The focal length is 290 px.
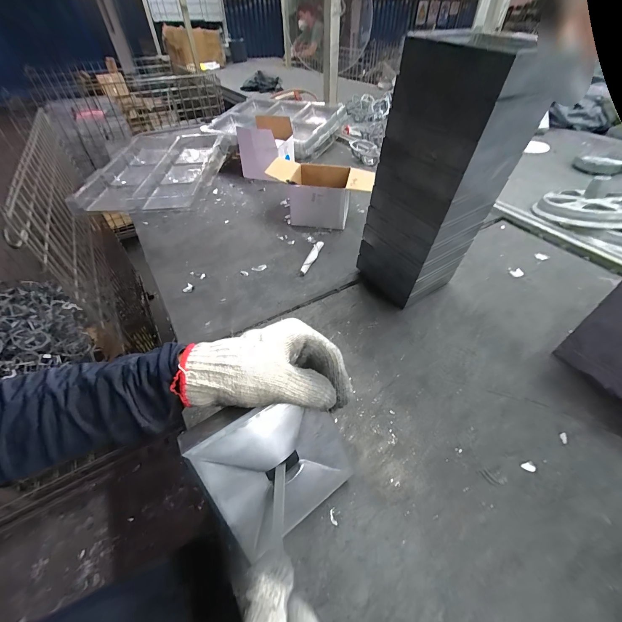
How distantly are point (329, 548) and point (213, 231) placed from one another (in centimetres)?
63.5

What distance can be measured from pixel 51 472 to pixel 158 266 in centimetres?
73.8

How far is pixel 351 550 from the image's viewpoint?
11.15 inches

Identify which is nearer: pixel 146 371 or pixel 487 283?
pixel 146 371

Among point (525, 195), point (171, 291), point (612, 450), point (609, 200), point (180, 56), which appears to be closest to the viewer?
point (612, 450)

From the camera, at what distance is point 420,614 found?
25.3 cm

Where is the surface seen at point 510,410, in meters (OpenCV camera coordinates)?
(0.264, 0.132, 0.383)

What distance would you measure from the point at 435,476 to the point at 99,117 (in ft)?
8.060

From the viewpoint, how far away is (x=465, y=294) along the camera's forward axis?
0.548 metres

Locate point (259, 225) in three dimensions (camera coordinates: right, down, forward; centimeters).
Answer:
(-12.4, -20.4, 69.2)

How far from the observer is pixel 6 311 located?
1193mm

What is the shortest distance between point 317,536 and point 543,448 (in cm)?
28.6

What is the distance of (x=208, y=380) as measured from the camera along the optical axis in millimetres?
249

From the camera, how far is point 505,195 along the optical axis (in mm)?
771

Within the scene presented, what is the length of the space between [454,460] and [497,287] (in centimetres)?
36.0

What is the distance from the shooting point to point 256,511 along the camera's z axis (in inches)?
10.12

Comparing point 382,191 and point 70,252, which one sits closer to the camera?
point 382,191

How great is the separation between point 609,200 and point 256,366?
0.880 meters

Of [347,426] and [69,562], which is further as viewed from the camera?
[69,562]

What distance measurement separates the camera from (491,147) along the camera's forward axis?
32.6 centimetres

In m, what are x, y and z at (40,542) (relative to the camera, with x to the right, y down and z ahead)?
(-0.838, 0.717, 0.897)

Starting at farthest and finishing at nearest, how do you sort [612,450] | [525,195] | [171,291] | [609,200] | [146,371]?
[525,195] > [609,200] > [171,291] > [612,450] > [146,371]

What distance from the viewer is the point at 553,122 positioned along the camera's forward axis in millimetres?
1194
